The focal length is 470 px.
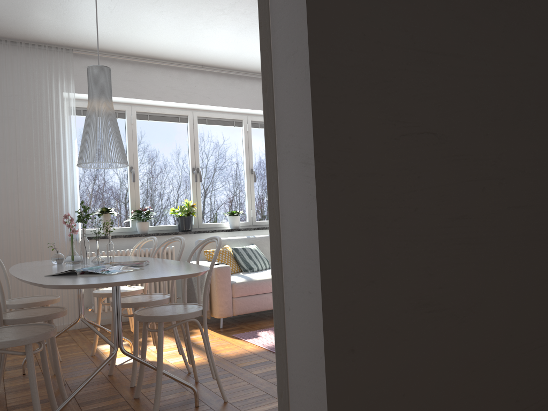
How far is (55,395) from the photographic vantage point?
2.89m

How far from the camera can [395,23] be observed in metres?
0.79

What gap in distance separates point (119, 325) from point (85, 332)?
2487 millimetres

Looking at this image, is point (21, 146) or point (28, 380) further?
point (21, 146)

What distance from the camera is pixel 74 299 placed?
15.8 ft

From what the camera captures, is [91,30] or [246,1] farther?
[91,30]

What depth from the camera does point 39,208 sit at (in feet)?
15.4

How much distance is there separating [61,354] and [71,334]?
77 centimetres

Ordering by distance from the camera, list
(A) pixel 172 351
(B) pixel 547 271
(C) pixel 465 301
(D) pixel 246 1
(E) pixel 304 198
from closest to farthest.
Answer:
(E) pixel 304 198, (C) pixel 465 301, (B) pixel 547 271, (A) pixel 172 351, (D) pixel 246 1

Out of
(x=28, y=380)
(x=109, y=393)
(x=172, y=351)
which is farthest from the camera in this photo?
(x=172, y=351)

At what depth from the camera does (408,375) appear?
0.77m

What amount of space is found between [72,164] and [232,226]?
1.99 meters

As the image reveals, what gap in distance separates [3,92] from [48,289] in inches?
77.3

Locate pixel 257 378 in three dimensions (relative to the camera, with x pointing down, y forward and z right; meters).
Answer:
(1.05, 3.01, -0.10)

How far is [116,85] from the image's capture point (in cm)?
520

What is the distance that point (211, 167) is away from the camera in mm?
6022

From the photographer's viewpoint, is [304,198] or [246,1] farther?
[246,1]

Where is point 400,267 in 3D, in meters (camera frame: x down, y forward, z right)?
(0.09, 0.77, 0.20)

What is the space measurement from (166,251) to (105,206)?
0.88 m

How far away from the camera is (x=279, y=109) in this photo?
30.2 inches

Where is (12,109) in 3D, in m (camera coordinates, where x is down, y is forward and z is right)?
(-1.01, 4.58, -2.53)

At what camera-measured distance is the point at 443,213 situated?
0.83m

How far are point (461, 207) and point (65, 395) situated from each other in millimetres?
2681
